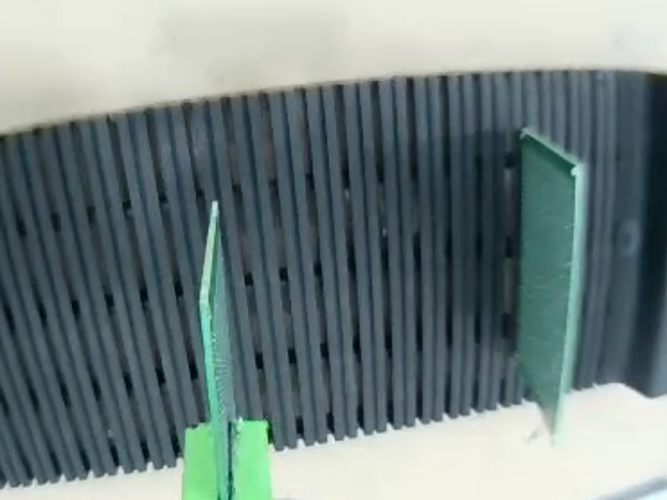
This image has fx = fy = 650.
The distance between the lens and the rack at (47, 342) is 27.5 centimetres.
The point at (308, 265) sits 29.0 centimetres from the camera.
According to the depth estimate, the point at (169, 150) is 26.1 centimetres from the camera.
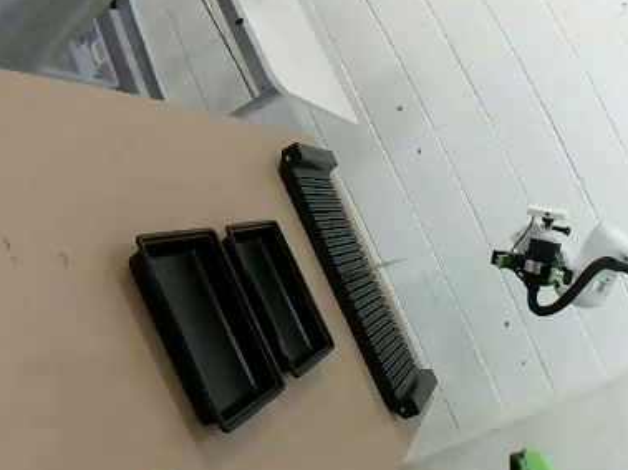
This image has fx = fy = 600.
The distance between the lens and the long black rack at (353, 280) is 98.9 centimetres.
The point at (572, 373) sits 192.1 centimetres from the camera.
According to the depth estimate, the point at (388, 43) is 214.0 centimetres from the camera.
